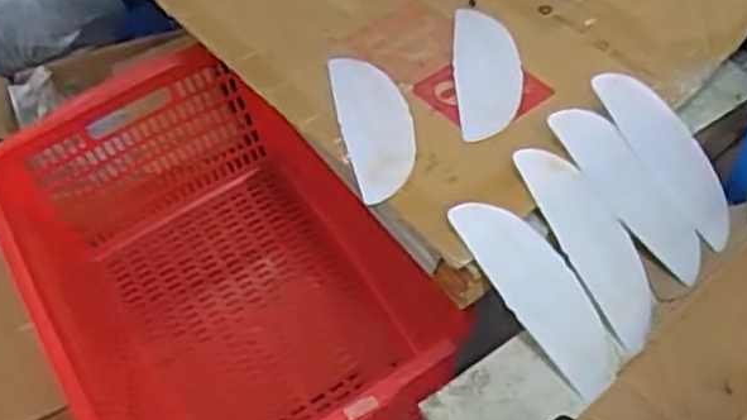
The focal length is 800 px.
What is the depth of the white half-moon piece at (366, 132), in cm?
74.5
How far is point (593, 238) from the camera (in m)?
0.69
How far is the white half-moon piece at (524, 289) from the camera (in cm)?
67.9
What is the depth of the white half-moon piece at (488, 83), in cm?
78.2
